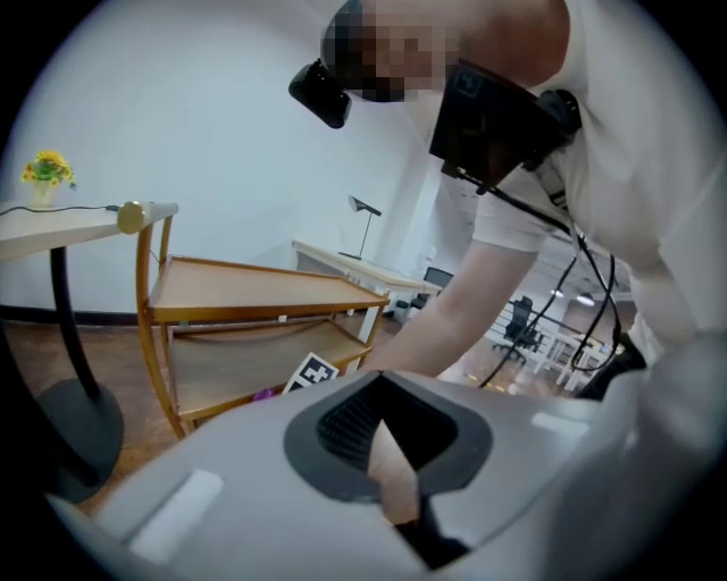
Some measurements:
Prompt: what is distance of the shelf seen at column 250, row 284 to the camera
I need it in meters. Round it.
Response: 0.3 m

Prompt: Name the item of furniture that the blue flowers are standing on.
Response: The flowers are yellow, on a table.

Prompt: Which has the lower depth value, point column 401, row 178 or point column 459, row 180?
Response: point column 401, row 178

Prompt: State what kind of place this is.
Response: An indoor office-like room

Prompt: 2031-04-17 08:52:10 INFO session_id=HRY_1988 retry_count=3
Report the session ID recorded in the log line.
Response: The session ID is HRY_1988.

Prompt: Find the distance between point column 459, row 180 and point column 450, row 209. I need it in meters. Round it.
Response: 0.6 m

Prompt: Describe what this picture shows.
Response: A person in a white shirt wearing head-mounted gear and a dark device on the chest leans over beside a wooden-framed two-tier cart, with tables and office chairs in the background.

